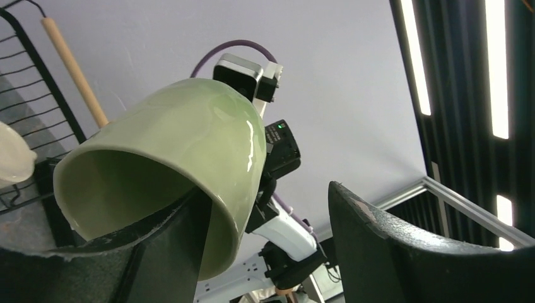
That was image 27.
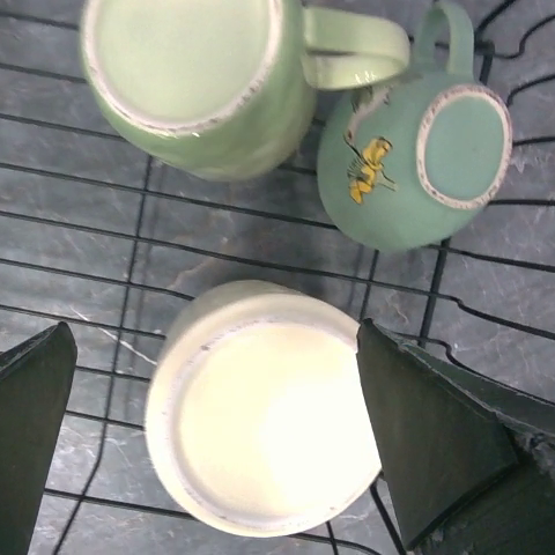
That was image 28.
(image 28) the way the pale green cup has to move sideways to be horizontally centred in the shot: left.
